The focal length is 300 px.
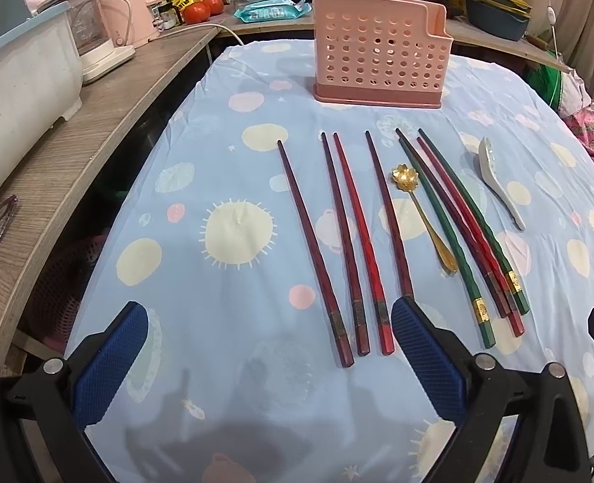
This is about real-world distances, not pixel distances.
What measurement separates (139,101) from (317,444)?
41.5 cm

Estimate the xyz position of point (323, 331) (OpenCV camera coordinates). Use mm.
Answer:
(19, 62, 198)

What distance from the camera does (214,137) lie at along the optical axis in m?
0.325

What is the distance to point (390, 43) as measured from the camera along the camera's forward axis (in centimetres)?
28.9

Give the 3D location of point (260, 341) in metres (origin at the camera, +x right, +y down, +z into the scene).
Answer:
(-0.024, 0.068, 0.194)

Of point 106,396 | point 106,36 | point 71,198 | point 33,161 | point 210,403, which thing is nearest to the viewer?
point 106,396

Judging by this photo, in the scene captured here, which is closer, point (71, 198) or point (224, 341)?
point (224, 341)

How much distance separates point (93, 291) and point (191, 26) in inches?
27.17

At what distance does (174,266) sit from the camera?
229mm

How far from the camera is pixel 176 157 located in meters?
0.309

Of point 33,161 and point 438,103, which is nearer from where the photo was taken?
point 33,161

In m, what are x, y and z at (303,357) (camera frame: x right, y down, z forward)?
(0.005, 0.077, 0.188)

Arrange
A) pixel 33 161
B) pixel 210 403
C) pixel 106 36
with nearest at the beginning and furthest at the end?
pixel 210 403 → pixel 33 161 → pixel 106 36

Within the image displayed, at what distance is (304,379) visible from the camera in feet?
0.587

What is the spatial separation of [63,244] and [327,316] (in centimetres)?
55.1

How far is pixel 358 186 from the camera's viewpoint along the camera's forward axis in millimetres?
273

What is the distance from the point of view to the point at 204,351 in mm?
190

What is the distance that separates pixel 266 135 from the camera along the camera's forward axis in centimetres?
32.2

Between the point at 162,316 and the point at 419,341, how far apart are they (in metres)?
0.181

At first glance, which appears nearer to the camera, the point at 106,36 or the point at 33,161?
the point at 33,161

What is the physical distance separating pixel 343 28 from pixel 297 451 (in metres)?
0.399

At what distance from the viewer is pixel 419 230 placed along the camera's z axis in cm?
24.2

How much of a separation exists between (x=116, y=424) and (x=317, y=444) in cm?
13.7
